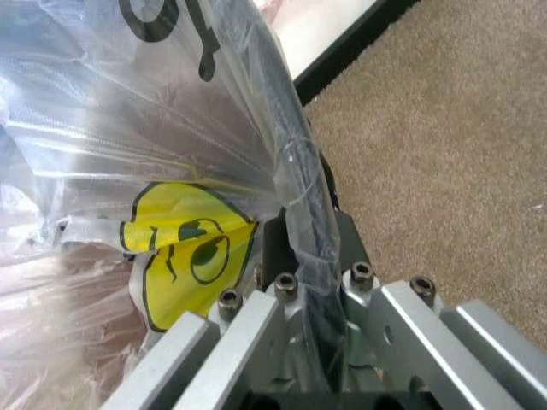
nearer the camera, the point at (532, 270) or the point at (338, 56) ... point at (532, 270)
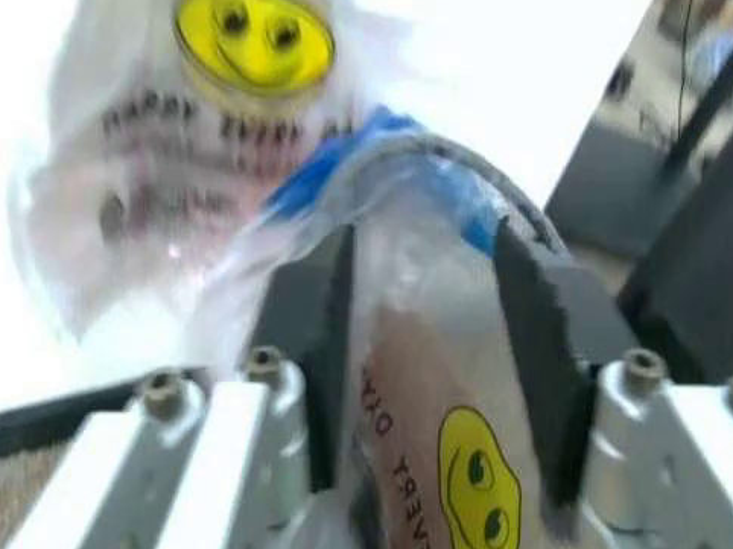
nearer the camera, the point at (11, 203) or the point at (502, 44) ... point at (11, 203)
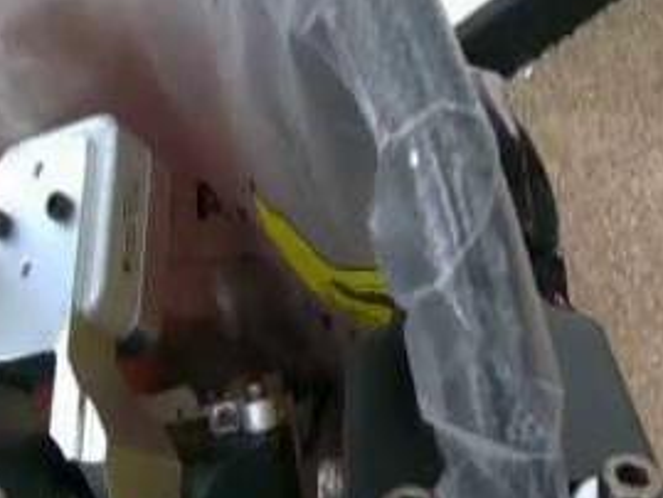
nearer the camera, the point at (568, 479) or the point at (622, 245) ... point at (568, 479)
